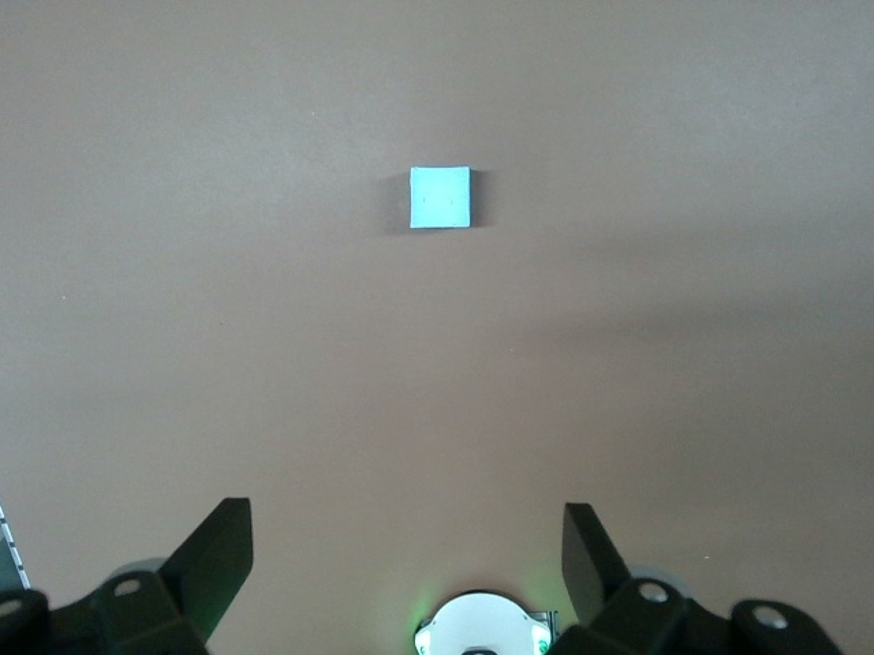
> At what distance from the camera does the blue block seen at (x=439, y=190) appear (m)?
0.531 m
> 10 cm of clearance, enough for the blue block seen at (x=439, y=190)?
yes
